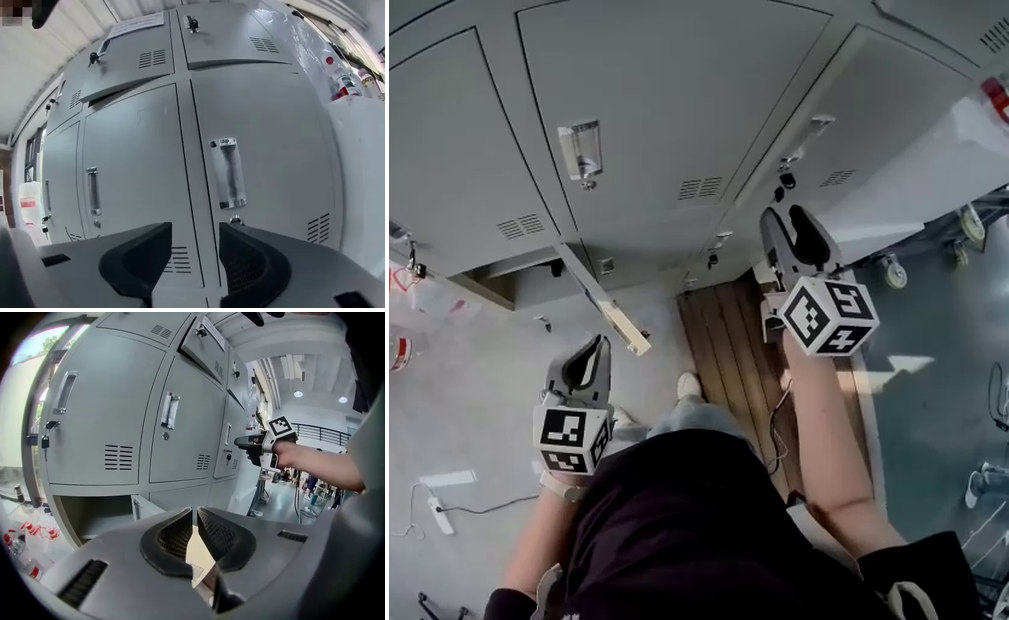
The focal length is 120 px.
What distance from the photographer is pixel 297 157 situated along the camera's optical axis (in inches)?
6.79

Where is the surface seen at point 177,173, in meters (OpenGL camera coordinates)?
(-0.025, -0.033, -0.204)

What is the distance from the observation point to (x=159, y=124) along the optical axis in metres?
0.227

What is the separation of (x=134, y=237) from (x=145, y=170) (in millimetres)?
165

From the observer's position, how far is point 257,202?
0.554ft

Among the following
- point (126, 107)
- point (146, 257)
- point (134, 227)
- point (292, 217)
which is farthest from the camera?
point (126, 107)

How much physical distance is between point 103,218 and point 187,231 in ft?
0.631

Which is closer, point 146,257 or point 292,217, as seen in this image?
point 146,257

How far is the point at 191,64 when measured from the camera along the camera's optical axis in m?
0.233

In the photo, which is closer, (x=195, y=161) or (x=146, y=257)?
(x=146, y=257)

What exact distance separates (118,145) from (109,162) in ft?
0.131

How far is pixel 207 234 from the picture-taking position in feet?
0.576

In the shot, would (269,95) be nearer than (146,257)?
No

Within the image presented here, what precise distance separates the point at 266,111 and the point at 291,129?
0.188 ft

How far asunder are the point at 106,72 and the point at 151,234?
392mm

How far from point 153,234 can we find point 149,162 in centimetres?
16.0

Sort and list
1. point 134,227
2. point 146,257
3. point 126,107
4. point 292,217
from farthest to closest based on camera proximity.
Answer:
1. point 126,107
2. point 134,227
3. point 292,217
4. point 146,257

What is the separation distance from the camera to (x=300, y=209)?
153 mm

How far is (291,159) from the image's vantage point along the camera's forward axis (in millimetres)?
174

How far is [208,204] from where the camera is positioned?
18.6 cm

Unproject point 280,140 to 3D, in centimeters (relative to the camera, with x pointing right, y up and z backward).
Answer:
(15.3, 2.6, -18.3)

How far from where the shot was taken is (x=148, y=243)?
6.3cm

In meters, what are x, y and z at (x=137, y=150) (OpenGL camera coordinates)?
(-0.105, 0.007, -0.224)
